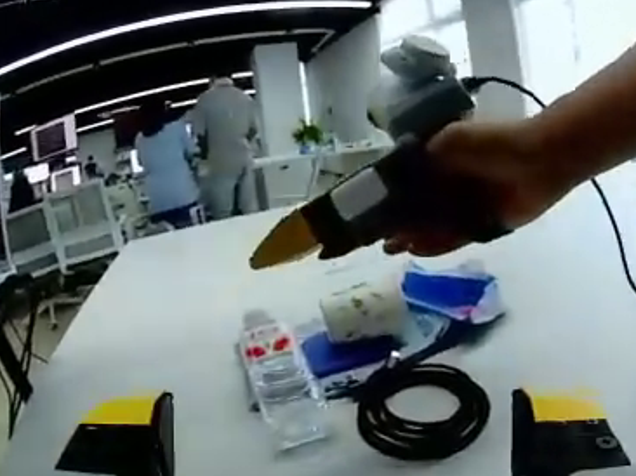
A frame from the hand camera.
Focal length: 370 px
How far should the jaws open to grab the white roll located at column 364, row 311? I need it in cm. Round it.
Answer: 6 centimetres wide.
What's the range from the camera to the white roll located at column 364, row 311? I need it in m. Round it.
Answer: That's 0.37 metres.
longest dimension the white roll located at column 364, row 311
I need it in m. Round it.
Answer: Around 0.08 metres long.
